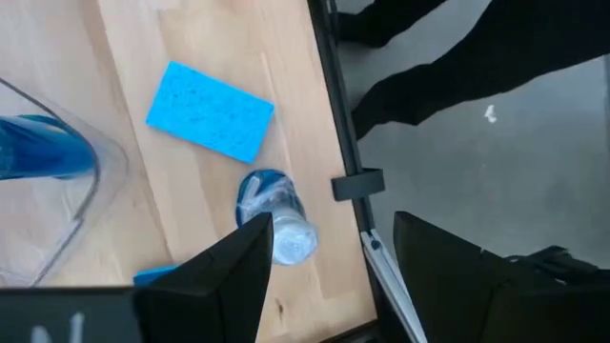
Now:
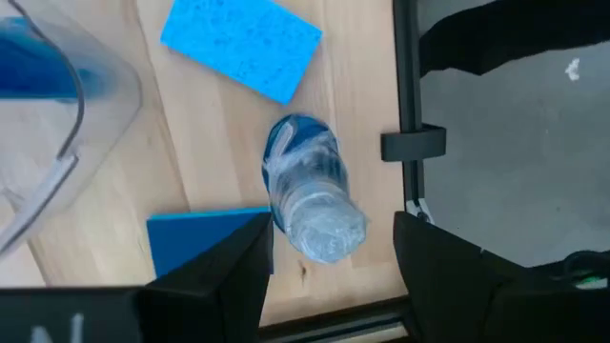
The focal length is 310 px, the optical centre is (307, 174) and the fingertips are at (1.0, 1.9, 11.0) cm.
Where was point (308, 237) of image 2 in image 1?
[278, 245]
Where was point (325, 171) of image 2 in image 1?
[287, 203]
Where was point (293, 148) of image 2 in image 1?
[261, 192]
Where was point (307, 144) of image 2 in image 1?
[271, 187]
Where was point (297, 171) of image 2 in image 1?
[265, 207]
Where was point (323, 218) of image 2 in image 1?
[287, 230]
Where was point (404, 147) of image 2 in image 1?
[351, 187]
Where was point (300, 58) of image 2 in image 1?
[259, 127]
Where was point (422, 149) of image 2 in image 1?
[365, 187]
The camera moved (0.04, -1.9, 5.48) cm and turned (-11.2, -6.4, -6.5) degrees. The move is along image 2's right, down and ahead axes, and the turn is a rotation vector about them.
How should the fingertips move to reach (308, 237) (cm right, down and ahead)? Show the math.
In image 1: (278, 245)
Lens distortion: small
Without the rotation = (278, 245) rotated by (11.2, 6.4, 6.5) degrees = (309, 181)
Parallax in y = 181 − 237 = -56 px
Pixels from centre = 181 − 174 = 7 px
Depth = (focal length × move down − pixels from centre × move ahead) ÷ parallax = (310 × (-1.9) − 7 × 5.48) ÷ (-56) = (-589 − 38.36) ÷ (-56) = -627.36 ÷ (-56) = 11.2 cm
Right of the camera = (x − centre x) × depth ÷ focal length = (308 − 307) × 11.2 ÷ 310 = 0.0 cm
Down from the camera = (y − centre y) × depth ÷ focal length = (237 − 174) × 11.2 ÷ 310 = 2.3 cm
Offset = (right, down, depth) − fingertips = (0.0, 2.3, 11.2) − (1.0, 1.9, 11.0) = (-1.0, 0.4, 0.2) cm
Would the fingertips close on that exact spot? yes
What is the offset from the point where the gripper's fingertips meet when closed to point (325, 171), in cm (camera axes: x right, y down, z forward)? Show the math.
In image 1: (287, 203)
Lens distortion: small
Without the rotation = (287, 203) rotated by (11.2, 6.4, 6.5) degrees = (322, 142)
Parallax in y = 142 − 171 = -29 px
Pixels from centre = 142 − 174 = -32 px
Depth = (focal length × move down − pixels from centre × move ahead) ÷ parallax = (310 × (-1.9) − (-32) × 5.48) ÷ (-29) = (-589 − (-175.36)) ÷ (-29) = -413.64 ÷ (-29) = 14.3 cm
Right of the camera = (x − centre x) × depth ÷ focal length = (325 − 307) × 14.3 ÷ 310 = 0.8 cm
Down from the camera = (y − centre y) × depth ÷ focal length = (171 − 174) × 14.3 ÷ 310 = -0.1 cm
Offset = (right, down, depth) − fingertips = (0.8, -0.1, 14.3) − (1.0, 1.9, 11.0) = (-0.2, -2.0, 3.3) cm
Would the fingertips close on that exact spot? no
